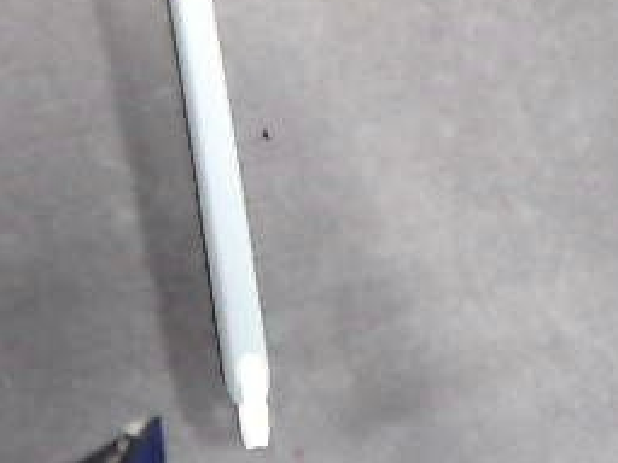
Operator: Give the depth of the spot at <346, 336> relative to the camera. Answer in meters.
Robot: 0.352 meters from the camera.
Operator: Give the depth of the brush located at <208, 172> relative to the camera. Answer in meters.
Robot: 0.346 meters from the camera.
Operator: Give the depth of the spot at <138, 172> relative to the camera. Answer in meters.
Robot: 0.366 meters from the camera.
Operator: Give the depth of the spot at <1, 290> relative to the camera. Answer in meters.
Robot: 0.343 meters from the camera.
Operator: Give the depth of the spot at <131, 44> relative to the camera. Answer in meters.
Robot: 0.386 meters from the camera.
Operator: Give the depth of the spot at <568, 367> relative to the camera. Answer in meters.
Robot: 0.359 meters from the camera.
